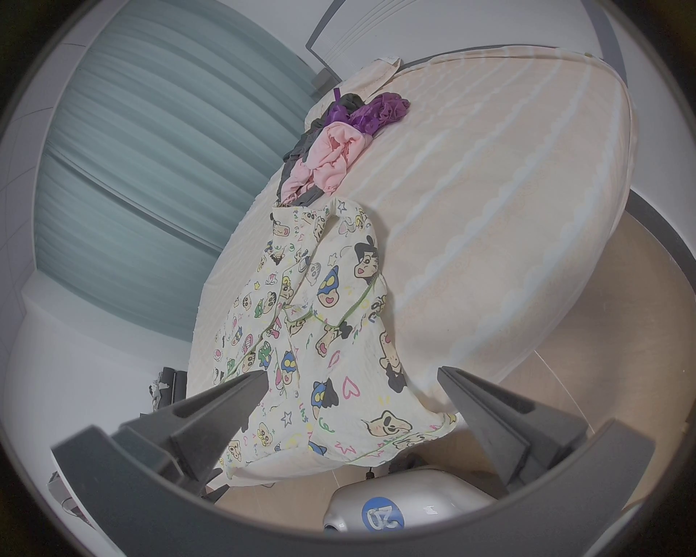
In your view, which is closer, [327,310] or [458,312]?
[458,312]

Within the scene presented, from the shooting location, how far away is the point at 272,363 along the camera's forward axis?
29.3 centimetres

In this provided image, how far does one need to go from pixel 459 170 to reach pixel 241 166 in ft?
5.408

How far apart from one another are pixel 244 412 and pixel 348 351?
13.6cm

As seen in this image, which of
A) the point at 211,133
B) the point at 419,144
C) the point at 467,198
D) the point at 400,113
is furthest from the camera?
the point at 211,133

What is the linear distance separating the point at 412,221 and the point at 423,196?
0.137 ft

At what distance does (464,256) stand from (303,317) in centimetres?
22.3

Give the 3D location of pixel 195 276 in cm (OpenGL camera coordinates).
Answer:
(-157.3, 2.3, -161.9)

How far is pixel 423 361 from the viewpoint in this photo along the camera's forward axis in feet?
0.504

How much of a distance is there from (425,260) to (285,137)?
5.435ft

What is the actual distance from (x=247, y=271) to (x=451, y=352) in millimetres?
630

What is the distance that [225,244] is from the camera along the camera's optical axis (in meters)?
1.582

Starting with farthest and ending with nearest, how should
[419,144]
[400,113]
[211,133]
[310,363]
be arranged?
[211,133] > [400,113] > [419,144] > [310,363]

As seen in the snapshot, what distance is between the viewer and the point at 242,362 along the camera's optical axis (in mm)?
364

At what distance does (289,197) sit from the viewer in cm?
49.8

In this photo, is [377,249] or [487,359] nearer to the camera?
[487,359]

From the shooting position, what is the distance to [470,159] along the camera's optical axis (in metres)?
0.194

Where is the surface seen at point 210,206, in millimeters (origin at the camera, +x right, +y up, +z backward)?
(-1175, 623, -1333)

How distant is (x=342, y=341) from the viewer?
215 millimetres

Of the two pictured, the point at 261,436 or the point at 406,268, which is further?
the point at 261,436

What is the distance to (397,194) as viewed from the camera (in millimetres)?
260

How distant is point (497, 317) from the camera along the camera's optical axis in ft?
0.423

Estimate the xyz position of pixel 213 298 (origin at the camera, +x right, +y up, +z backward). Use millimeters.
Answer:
(-728, -104, -888)
